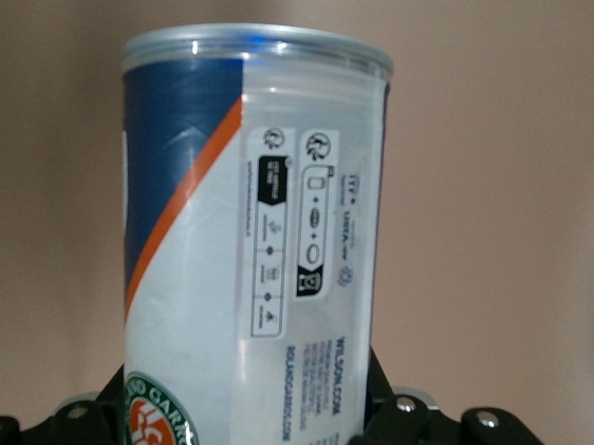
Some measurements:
Input: Determine, in the wrist camera frame, whether the TCP must shift up or down to point straight at the can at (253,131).
Output: Up.
